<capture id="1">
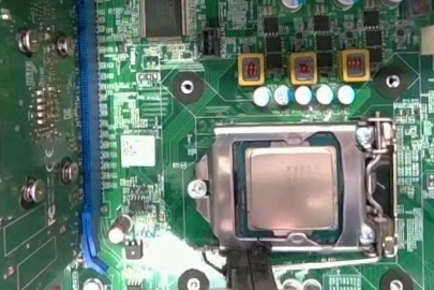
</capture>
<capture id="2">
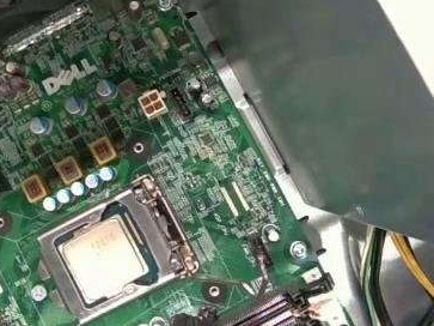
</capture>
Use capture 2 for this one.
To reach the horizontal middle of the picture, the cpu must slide right.
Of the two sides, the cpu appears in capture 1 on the right.
